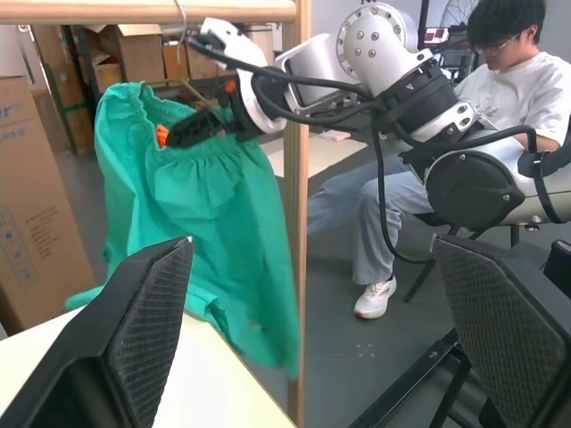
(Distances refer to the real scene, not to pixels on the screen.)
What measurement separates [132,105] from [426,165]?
314mm

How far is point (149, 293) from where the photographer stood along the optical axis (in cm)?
7.2

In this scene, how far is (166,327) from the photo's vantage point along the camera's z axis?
8.2 cm

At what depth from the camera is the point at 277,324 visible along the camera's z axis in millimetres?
446

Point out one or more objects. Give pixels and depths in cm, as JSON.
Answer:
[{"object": "teal-green shorts", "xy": [211, 214], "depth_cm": 41.7}, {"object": "wooden post", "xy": [298, 195], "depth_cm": 47.5}, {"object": "seated person", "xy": [500, 80], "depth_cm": 111.5}, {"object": "waistband", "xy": [201, 155], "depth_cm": 39.5}]

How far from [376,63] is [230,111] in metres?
0.130

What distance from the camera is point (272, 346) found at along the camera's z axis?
0.459 m

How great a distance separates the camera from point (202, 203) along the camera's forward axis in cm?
41.0

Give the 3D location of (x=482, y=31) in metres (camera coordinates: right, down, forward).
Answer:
(0.589, -0.553, 1.042)

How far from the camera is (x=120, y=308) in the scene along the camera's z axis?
0.211ft

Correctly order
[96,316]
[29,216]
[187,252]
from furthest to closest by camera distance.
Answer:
[29,216]
[187,252]
[96,316]

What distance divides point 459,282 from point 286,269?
0.341m

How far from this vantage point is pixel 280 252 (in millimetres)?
420

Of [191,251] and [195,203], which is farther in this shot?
[195,203]

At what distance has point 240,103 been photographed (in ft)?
0.994

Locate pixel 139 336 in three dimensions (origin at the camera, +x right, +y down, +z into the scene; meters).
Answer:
(-0.028, 0.023, 0.067)

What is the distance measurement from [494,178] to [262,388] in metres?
0.255

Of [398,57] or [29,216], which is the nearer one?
[398,57]
